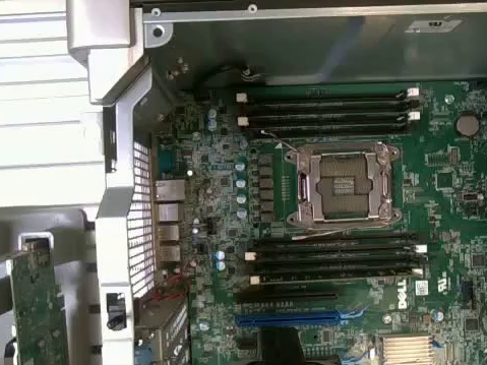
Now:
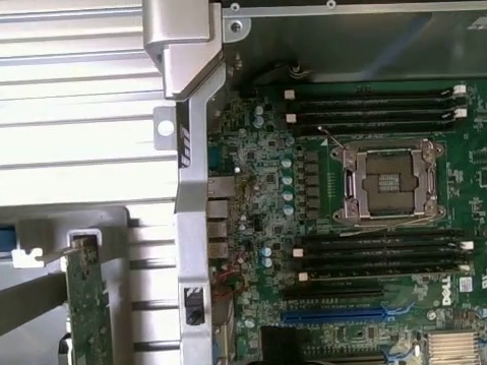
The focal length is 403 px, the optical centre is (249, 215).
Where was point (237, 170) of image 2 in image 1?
[190, 173]
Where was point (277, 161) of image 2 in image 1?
[231, 164]
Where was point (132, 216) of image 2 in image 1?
[89, 218]
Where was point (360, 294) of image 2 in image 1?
[314, 297]
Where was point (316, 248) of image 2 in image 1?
[270, 251]
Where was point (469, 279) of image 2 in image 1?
[425, 282]
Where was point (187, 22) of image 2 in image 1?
[108, 28]
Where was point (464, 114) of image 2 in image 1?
[417, 117]
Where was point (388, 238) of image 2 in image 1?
[343, 241]
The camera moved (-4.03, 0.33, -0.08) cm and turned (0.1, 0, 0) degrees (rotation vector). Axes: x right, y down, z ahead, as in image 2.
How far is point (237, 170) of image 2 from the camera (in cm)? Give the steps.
Same point in image 1: (190, 173)
Lens distortion: small
Corrected for the turn = (190, 173) rotated by (-0.1, 0, 0) degrees = (190, 174)
Disparity in x = 190 − 237 = -47 px
Pixels from centre = 190 − 249 = -59 px
Depth = (focal length × move right − pixels from centre × move ahead) ÷ disparity = (403 × (-4.03) − (-59) × (-0.08)) ÷ (-47) = (-1624.09 − 4.72) ÷ (-47) = -1628.81 ÷ (-47) = 34.7 cm
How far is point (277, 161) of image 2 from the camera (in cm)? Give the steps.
Same point in image 1: (231, 164)
Lens distortion: small
Corrected for the turn = (231, 164) rotated by (-0.1, 0, 0) degrees = (231, 165)
Disparity in x = 231 − 277 = -46 px
Pixels from centre = 231 − 249 = -18 px
Depth = (focal length × move right − pixels from centre × move ahead) ÷ disparity = (403 × (-4.03) − (-18) × (-0.08)) ÷ (-46) = (-1624.09 − 1.44) ÷ (-46) = -1625.53 ÷ (-46) = 35.3 cm
